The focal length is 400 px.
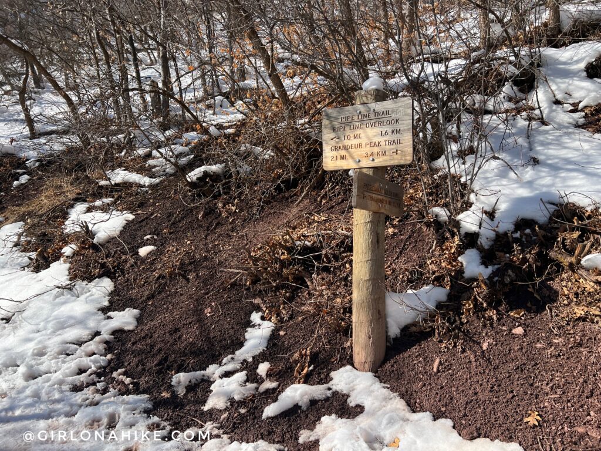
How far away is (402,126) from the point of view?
2.94 m

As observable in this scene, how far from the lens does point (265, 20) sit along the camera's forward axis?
4531mm

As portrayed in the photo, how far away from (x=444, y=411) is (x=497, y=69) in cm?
388

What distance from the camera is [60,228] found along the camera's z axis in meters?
6.34

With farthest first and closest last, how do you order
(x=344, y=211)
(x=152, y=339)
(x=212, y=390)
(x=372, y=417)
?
(x=344, y=211), (x=152, y=339), (x=212, y=390), (x=372, y=417)

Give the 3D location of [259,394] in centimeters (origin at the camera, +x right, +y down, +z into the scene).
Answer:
(-34, 139, 327)

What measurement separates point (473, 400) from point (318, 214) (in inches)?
117

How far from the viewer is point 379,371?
3256 millimetres

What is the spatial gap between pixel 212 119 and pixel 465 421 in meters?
7.22

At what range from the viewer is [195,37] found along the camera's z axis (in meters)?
7.18

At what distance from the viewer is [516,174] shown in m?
4.37

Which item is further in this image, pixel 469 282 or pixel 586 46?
pixel 586 46

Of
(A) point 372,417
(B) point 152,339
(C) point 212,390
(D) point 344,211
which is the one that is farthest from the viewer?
(D) point 344,211

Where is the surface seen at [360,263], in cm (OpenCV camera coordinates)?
(49, 31, 328)

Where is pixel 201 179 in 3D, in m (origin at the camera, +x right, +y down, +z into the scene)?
(-1.61, -0.75, 6.48)

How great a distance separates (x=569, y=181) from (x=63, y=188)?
26.9ft

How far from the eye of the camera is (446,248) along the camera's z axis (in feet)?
13.0

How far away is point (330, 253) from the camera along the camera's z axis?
4332 mm

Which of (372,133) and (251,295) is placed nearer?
(372,133)

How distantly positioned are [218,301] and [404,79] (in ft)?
12.8

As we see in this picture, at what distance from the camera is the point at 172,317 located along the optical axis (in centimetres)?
436

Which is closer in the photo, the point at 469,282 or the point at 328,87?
the point at 469,282

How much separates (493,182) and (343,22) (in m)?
2.43
